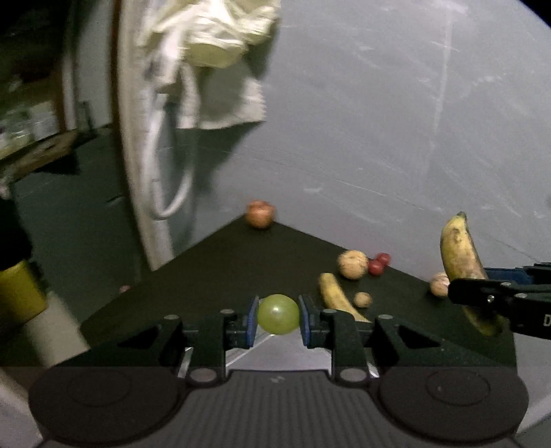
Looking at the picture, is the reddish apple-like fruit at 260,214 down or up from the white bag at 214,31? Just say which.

Down.

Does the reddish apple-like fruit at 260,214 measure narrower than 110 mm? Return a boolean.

True

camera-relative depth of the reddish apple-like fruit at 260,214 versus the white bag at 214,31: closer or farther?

Farther.

